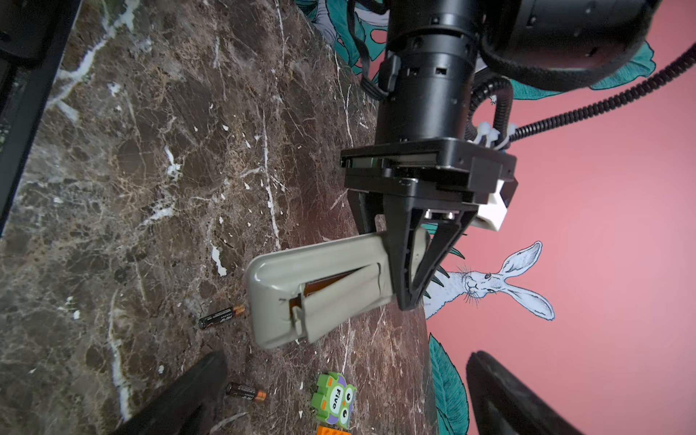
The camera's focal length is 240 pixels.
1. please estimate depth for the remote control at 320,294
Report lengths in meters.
0.130
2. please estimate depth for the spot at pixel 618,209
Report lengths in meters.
0.521
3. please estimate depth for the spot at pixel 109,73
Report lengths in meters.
0.216
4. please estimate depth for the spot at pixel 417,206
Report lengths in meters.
0.131
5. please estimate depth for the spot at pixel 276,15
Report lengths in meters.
0.416
